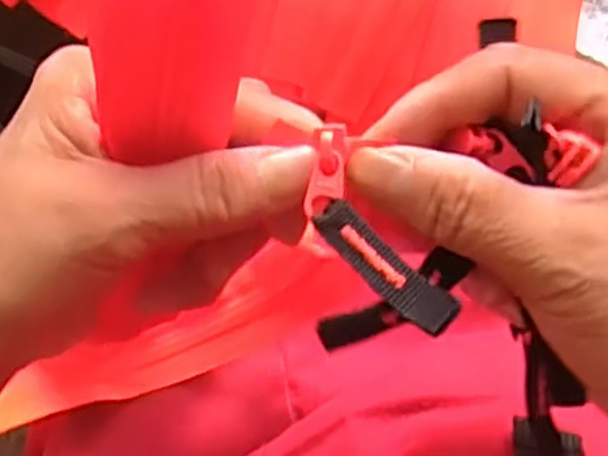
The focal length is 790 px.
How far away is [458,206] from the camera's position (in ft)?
0.655

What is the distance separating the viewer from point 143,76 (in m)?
0.198

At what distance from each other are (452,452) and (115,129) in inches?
6.41

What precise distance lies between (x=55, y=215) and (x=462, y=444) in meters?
0.167

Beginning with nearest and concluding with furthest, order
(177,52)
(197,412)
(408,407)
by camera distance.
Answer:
(177,52), (408,407), (197,412)

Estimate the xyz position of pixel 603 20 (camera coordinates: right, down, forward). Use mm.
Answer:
(139, -97, 370)

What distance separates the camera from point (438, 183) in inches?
7.94

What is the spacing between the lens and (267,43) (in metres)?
0.352

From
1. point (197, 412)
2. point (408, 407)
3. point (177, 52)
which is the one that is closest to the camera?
point (177, 52)

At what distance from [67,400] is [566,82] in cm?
26.2

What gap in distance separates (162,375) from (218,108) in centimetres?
17.3

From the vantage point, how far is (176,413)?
0.340 metres

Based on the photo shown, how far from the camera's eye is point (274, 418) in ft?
1.092

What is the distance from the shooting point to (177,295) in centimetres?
23.4

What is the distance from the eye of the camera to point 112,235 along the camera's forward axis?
195 mm

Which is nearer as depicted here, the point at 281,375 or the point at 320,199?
the point at 320,199

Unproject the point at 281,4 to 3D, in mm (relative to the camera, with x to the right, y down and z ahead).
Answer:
(-10, -99, 348)

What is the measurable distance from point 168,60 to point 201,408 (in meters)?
0.186

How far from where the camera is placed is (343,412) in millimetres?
309

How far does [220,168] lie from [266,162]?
0.041 feet

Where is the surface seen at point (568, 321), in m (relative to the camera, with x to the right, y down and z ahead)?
(0.066, 0.023, 0.197)

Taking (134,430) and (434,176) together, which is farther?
(134,430)

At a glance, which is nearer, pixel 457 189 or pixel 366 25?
pixel 457 189
